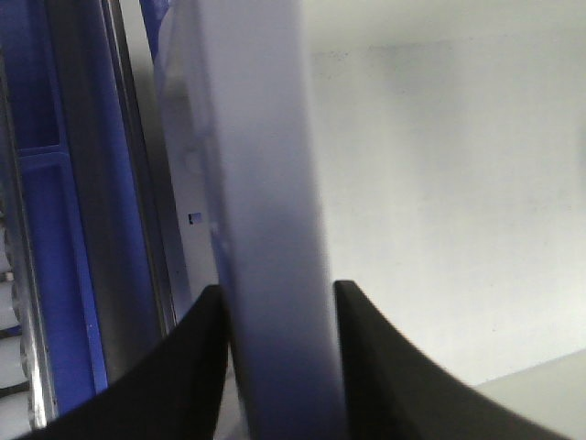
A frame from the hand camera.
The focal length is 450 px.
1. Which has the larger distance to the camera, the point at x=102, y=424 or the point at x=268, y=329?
point at x=268, y=329
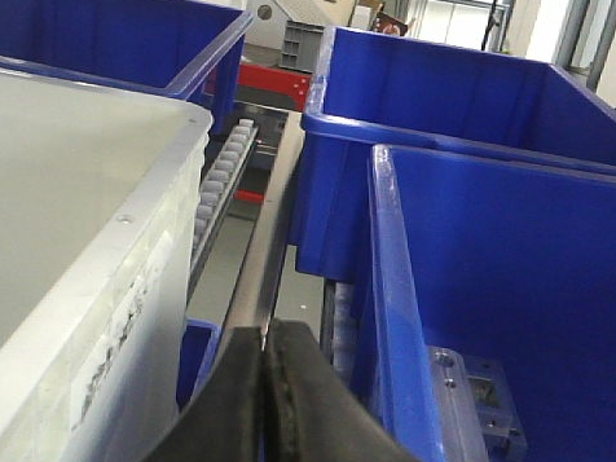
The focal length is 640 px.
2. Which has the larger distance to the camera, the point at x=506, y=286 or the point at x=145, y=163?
point at x=506, y=286
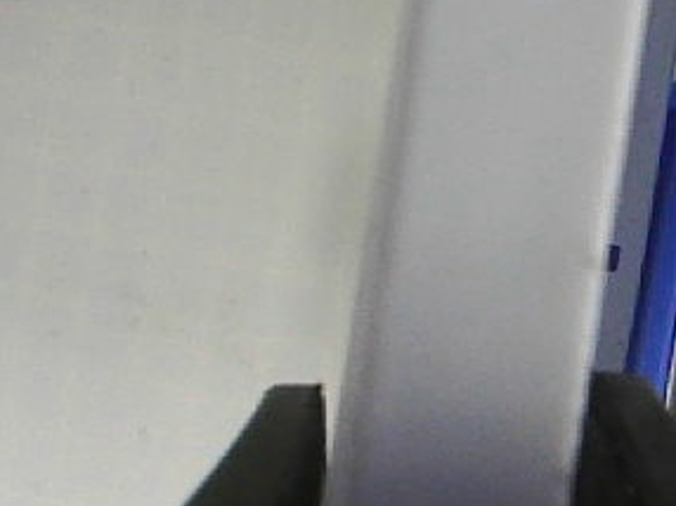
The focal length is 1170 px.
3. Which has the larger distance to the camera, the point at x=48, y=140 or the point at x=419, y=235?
point at x=48, y=140
